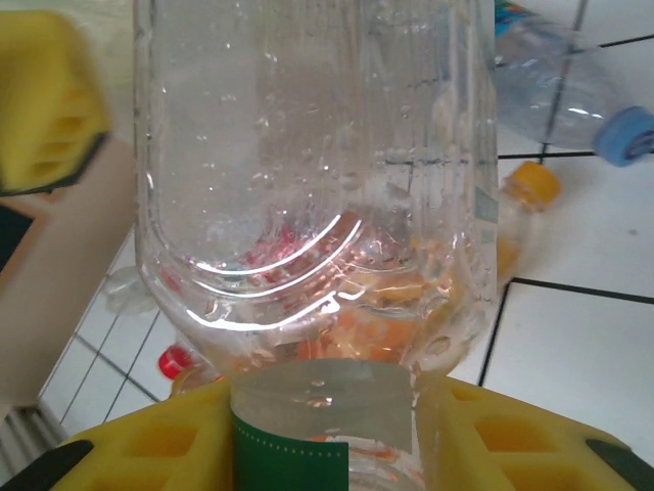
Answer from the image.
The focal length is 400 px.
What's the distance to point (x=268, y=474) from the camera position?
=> 2.5 inches
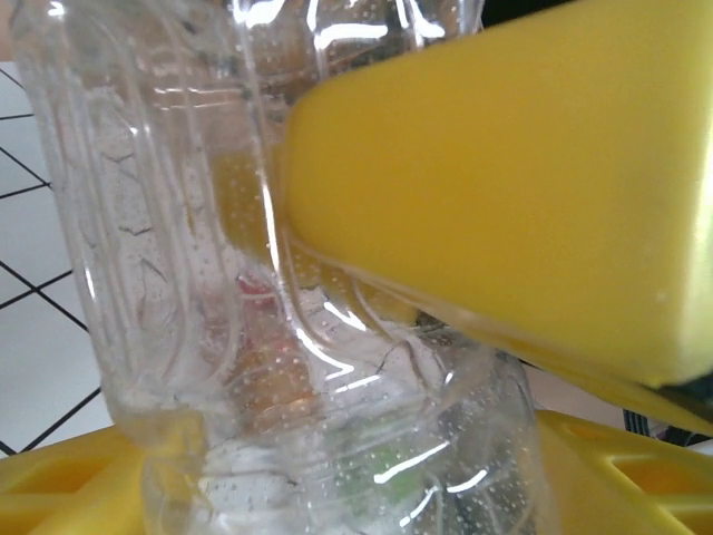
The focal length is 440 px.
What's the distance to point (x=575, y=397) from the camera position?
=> 26.7 inches
